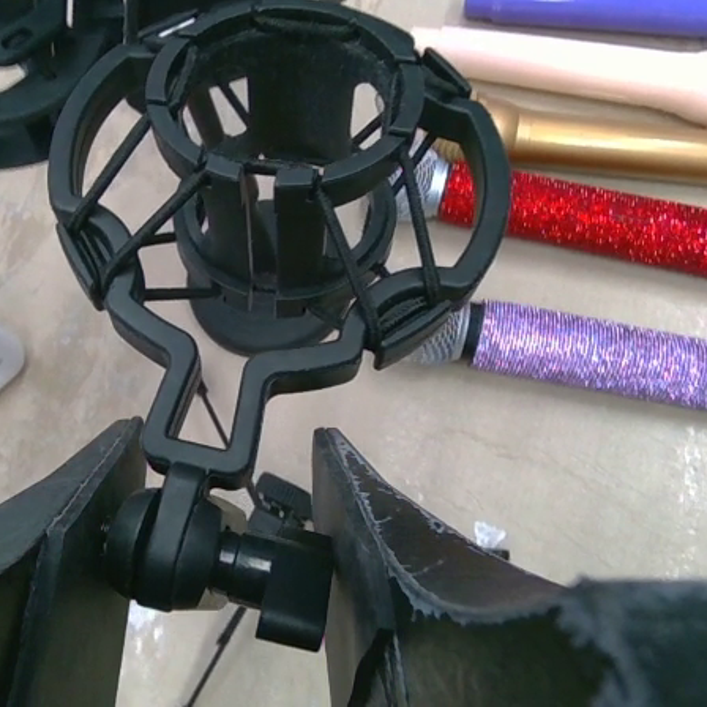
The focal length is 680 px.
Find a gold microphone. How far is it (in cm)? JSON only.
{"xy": [568, 142], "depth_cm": 42.1}
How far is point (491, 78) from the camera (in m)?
0.464
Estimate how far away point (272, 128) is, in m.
0.165
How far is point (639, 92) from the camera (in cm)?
43.2
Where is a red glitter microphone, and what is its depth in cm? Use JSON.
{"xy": [666, 234], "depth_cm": 39.1}
